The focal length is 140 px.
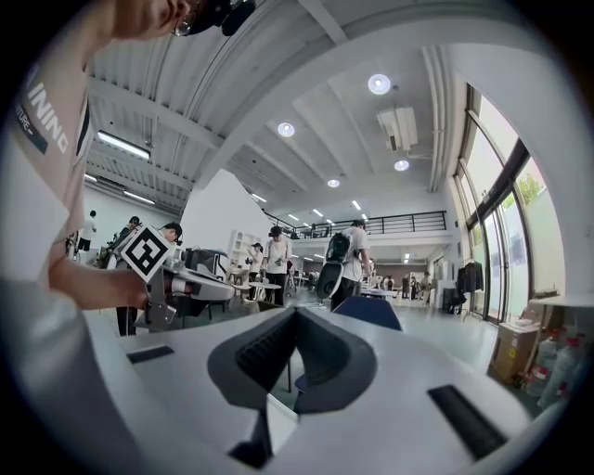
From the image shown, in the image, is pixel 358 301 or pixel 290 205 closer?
pixel 358 301

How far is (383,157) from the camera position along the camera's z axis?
4.857m

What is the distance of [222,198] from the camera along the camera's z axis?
3553 millimetres

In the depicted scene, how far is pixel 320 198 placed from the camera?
7.552 metres

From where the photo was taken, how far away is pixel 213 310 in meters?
2.078

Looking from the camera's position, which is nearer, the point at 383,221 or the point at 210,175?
the point at 210,175

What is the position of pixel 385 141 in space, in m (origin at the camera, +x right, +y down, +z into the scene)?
(3.053, -3.434, 3.911)

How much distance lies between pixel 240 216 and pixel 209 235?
125.3 cm

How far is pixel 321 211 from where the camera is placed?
314.87 inches

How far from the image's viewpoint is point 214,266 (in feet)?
8.112

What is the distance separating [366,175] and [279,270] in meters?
6.642

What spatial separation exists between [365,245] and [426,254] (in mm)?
6474

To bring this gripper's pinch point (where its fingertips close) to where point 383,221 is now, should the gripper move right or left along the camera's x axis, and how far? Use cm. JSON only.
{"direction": "right", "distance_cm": 364.0}

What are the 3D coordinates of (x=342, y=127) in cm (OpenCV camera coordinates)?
(157.1, -408.3, 424.9)

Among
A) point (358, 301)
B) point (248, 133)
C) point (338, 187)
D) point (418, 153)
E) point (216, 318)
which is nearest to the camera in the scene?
point (358, 301)

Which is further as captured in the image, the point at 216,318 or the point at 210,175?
the point at 210,175

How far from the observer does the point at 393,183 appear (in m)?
5.453

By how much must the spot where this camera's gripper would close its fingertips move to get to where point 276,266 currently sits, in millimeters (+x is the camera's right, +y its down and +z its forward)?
(-370, 410, 2135)

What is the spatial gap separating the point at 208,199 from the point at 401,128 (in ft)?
19.013

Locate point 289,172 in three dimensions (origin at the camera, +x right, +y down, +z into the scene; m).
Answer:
(-0.535, -3.500, 6.966)

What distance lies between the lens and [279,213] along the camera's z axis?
8.826 meters

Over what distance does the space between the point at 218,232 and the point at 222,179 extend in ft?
5.018

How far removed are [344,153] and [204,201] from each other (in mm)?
5670

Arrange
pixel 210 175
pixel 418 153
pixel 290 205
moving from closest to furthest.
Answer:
pixel 210 175 < pixel 418 153 < pixel 290 205

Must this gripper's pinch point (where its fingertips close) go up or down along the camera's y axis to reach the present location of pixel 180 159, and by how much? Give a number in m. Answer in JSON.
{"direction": "up", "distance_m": 1.614}

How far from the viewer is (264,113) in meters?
1.093

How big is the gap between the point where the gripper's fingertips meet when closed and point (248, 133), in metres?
1.857
